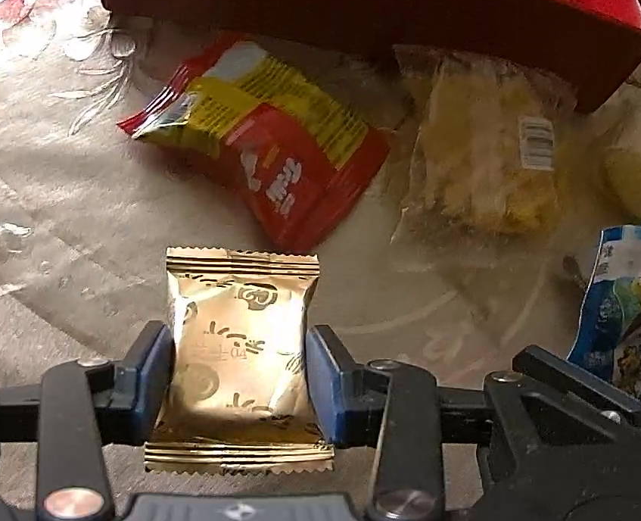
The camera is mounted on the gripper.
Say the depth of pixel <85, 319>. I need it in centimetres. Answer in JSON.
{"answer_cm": 18.9}
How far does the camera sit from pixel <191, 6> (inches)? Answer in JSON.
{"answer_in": 9.4}
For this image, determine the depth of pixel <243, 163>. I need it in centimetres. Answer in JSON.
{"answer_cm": 20.0}
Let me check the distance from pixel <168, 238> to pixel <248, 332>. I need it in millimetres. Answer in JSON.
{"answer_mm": 82}
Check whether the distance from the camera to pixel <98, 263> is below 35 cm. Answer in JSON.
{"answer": true}
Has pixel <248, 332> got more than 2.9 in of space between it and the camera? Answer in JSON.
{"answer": true}
